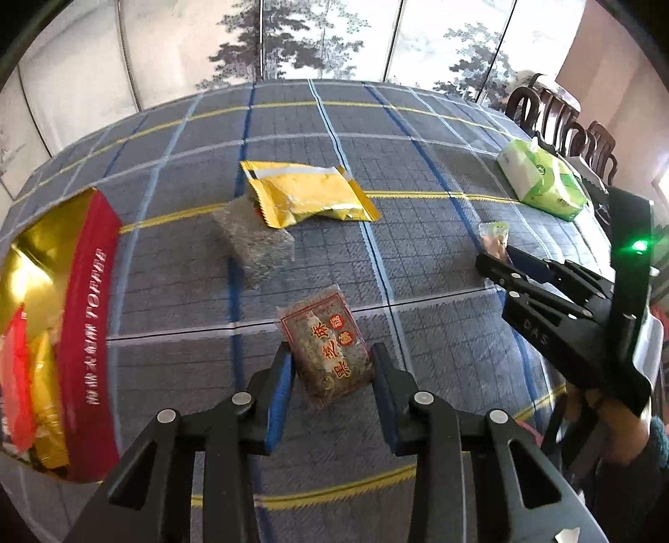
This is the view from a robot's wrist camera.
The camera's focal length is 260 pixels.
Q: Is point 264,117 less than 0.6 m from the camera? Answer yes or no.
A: yes
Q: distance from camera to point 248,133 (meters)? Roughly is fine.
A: Depth: 0.26 m.
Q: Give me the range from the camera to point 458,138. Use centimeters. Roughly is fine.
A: Roughly 32 cm.
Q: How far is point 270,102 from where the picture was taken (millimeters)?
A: About 310 mm.
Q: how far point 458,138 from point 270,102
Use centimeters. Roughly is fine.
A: ~29 cm
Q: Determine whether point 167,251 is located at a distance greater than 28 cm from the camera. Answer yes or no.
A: no
